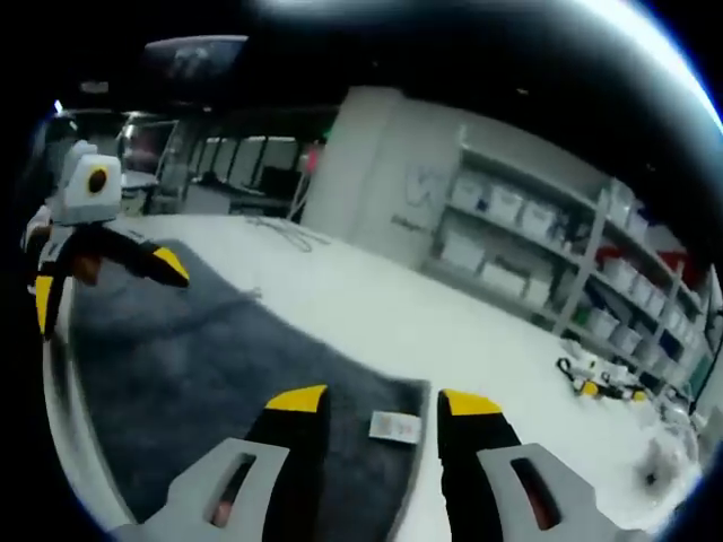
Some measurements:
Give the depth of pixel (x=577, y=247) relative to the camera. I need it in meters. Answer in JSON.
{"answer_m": 2.00}
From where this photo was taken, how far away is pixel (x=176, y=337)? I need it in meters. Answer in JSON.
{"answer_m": 0.22}
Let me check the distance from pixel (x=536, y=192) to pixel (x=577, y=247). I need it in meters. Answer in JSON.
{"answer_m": 0.82}
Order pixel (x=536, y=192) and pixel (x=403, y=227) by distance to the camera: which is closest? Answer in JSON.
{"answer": "pixel (x=536, y=192)"}
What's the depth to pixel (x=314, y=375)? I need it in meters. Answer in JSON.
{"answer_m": 0.27}
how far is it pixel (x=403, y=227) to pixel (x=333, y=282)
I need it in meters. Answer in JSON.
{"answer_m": 2.27}
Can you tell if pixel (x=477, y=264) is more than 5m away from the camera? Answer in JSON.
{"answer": false}
